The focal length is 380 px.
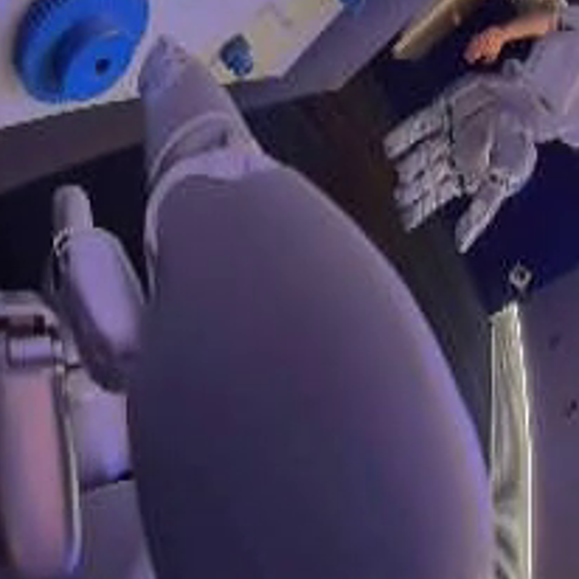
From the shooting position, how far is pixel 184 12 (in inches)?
6.98

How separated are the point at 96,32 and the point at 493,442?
7.894 feet

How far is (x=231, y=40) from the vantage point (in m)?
0.24

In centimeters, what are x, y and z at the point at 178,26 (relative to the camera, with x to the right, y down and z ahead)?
(-5.6, -11.8, 18.4)

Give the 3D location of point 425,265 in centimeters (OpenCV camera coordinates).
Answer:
(71.7, -9.1, 196.8)

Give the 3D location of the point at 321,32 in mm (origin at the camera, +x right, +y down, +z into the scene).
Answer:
(46, -222, 383)

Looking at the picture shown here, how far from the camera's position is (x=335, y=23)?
1.273 feet

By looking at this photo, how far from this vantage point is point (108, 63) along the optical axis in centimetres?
12.9

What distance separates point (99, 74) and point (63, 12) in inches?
1.18

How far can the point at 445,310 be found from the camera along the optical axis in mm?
1983

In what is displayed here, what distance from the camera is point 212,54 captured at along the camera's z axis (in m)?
0.24

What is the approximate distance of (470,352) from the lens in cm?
216.0

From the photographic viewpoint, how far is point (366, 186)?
5.463 ft

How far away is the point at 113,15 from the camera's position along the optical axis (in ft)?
0.39
